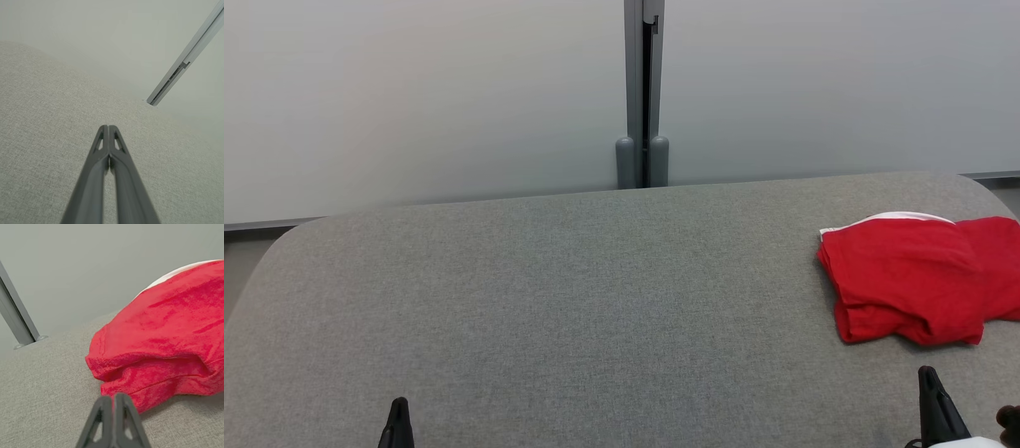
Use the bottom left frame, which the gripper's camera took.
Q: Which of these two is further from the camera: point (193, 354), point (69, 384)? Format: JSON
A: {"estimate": "point (69, 384)"}
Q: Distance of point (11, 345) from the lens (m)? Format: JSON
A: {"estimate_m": 0.819}
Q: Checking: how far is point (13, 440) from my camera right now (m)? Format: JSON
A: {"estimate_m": 0.253}
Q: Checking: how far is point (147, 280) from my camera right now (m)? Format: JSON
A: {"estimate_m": 0.812}
